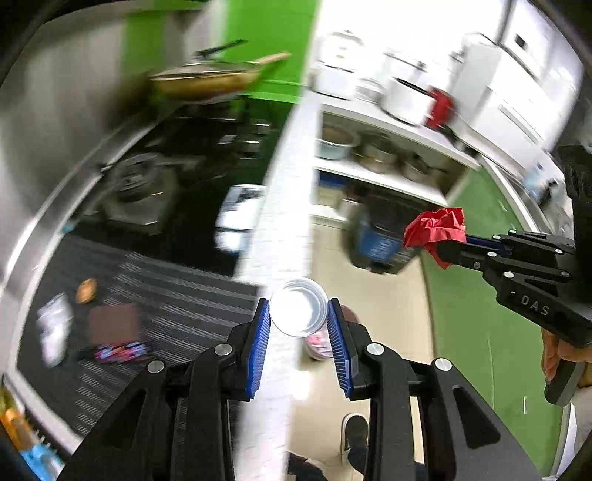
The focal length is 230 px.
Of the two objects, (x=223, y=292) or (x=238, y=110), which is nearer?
(x=223, y=292)

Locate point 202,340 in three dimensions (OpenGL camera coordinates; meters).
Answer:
(-0.116, -0.108, -0.243)

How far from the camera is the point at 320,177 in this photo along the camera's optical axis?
4.107 feet

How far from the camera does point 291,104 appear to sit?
722mm

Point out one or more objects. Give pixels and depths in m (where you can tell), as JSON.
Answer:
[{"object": "white crumpled wrapper", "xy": [55, 325]}, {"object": "red paper", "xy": [436, 228], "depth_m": 0.158}, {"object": "colourful wrapper", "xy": [118, 352], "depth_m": 0.186}, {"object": "striped dark mat", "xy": [177, 292], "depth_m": 0.270}, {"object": "blue label", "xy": [380, 239], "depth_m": 1.085}, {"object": "pan", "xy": [207, 75], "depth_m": 0.386}]

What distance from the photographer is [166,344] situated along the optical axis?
9.01 inches

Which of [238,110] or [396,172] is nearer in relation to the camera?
[238,110]

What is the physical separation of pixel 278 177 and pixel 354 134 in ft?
3.13

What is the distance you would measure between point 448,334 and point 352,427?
69.8cm

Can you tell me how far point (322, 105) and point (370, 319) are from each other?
1064 millimetres

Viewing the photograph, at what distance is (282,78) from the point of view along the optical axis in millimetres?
734

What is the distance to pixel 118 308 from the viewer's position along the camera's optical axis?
0.699ft

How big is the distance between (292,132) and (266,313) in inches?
22.84

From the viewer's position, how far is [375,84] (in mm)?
943

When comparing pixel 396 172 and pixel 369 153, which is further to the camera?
pixel 396 172

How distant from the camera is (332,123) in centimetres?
118.9

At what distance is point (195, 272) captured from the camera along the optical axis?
292 mm

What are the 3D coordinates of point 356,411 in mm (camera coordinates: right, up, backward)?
(271, -743, -837)
